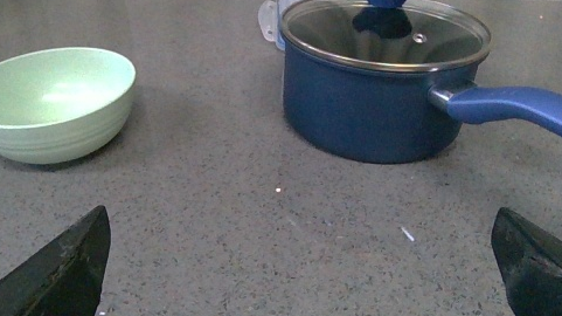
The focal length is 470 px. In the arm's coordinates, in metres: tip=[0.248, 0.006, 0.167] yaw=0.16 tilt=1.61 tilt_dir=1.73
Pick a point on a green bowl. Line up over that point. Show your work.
Green bowl: at (44, 105)
Where the gripper would land: below the picture
Gap right in the picture: about -0.202 m
Gap up in the picture: about 0.299 m
Picture right, in the arm's axes = (cos(yaw), sin(yaw)) = (cos(0.16), sin(0.16)) = (0.987, 0.159)
Picture up, in the arm's axes = (-sin(yaw), cos(yaw)) = (-0.159, 0.987)
Move = gap right * picture right + gap up * picture up = -0.202 * (0.987, 0.159) + 0.299 * (-0.159, 0.987) = (-0.247, 0.263) m
New position = tip + move = (0.248, 0.006) + (-0.247, 0.263) = (0.001, 0.269) m
Length of the move = sqrt((-0.247)^2 + 0.263^2) = 0.361 m
Lined up to begin with (within 0.02 m)? 0.361 >= 0.02, so no
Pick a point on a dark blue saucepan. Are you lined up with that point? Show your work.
Dark blue saucepan: at (379, 90)
Where the gripper would land: below the picture
Gap right in the picture: about 0.080 m
Gap up in the picture: about 0.223 m
Picture right, in the arm's axes = (cos(yaw), sin(yaw)) = (cos(0.16), sin(0.16)) = (0.987, 0.159)
Picture up, in the arm's axes = (-sin(yaw), cos(yaw)) = (-0.159, 0.987)
Move = gap right * picture right + gap up * picture up = 0.080 * (0.987, 0.159) + 0.223 * (-0.159, 0.987) = (0.044, 0.233) m
New position = tip + move = (0.248, 0.006) + (0.044, 0.233) = (0.292, 0.239) m
Length of the move = sqrt(0.044^2 + 0.233^2) = 0.237 m
Lined up (within 0.02 m)? 0.237 >= 0.02, so no
